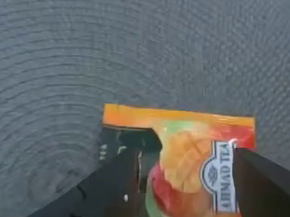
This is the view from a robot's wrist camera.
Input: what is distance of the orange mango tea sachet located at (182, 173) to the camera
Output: Close to 13.8 centimeters.
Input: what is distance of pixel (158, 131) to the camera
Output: Close to 14.6 centimeters.
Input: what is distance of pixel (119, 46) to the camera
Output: Close to 16.9 centimeters.
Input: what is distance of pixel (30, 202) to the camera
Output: Close to 13.1 centimeters.
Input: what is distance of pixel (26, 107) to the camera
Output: Close to 14.9 centimeters.
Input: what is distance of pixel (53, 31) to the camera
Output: Close to 16.8 centimeters.
